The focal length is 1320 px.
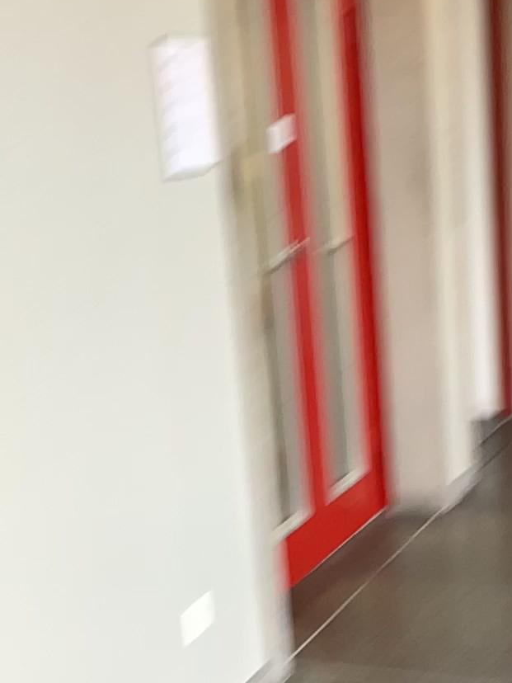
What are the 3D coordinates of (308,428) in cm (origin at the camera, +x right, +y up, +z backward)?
(18, -30, -454)

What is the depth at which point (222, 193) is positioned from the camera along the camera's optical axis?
3456 mm

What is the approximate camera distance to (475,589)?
166 inches

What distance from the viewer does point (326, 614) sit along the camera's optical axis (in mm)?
4121

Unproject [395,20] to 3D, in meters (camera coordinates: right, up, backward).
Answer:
(0.51, 1.17, -4.90)

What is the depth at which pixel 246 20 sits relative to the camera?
412 cm

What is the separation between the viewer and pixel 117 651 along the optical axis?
2.93 metres

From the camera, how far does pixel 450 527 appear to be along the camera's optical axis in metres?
4.87

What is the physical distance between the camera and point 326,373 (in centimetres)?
471

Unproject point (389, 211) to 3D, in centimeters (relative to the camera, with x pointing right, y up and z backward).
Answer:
(50, 49, -500)

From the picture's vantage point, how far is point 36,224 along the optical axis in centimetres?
269

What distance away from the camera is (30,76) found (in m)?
2.68
